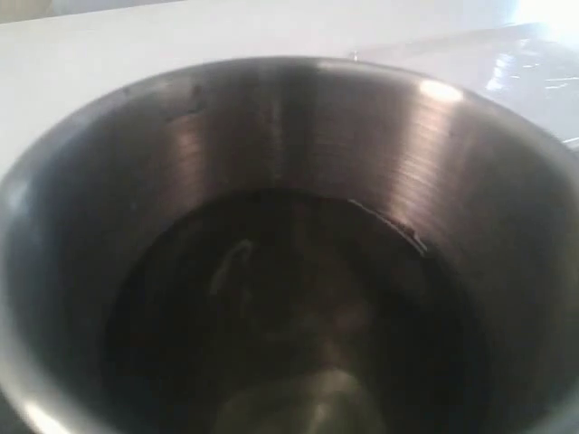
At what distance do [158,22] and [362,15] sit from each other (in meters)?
0.19

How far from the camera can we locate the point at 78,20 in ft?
1.32

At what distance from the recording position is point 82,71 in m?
0.33

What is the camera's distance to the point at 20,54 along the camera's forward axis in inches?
13.63

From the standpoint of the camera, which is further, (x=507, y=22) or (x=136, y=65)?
(x=507, y=22)

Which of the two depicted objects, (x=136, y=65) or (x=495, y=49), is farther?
(x=495, y=49)

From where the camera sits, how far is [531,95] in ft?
1.09

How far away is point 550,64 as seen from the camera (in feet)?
1.22

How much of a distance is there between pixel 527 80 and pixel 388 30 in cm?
12.9

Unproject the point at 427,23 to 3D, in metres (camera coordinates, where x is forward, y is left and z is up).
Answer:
(0.429, -0.133, 0.166)

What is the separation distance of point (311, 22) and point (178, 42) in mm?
126

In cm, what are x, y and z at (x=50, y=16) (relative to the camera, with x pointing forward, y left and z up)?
(43.2, 22.8, 17.3)

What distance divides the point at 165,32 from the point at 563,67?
0.33m

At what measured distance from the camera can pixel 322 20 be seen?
1.384 ft

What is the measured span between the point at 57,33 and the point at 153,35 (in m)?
0.08

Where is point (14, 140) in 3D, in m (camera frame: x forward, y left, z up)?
(0.266, 0.161, 0.033)

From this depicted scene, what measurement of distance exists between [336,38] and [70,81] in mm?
217

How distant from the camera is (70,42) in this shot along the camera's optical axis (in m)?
0.37

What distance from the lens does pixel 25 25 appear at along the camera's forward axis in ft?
1.27

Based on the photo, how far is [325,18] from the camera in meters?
0.42
